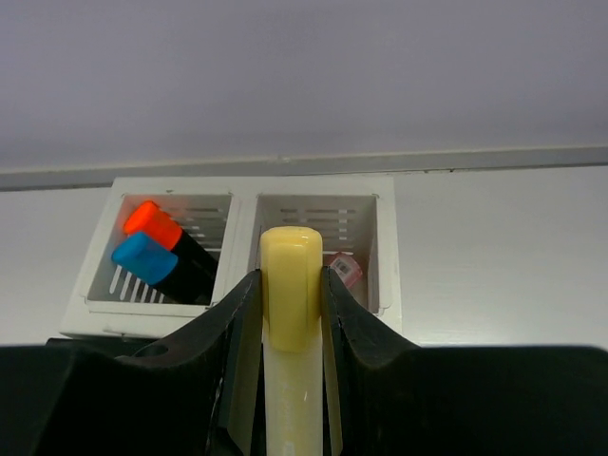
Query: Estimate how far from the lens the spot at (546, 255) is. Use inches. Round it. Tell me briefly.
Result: From the viewpoint of this photo, the spot at (546, 255) is 14 inches away.
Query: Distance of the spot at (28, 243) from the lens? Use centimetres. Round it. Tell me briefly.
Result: From the viewpoint of this photo, the spot at (28, 243) is 39 centimetres away.
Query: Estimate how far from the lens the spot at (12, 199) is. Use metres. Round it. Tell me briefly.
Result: Along the camera's viewing axis, the spot at (12, 199) is 0.42 metres out.
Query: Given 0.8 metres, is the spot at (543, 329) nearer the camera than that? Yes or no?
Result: Yes
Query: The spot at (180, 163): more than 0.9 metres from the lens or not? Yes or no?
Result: No
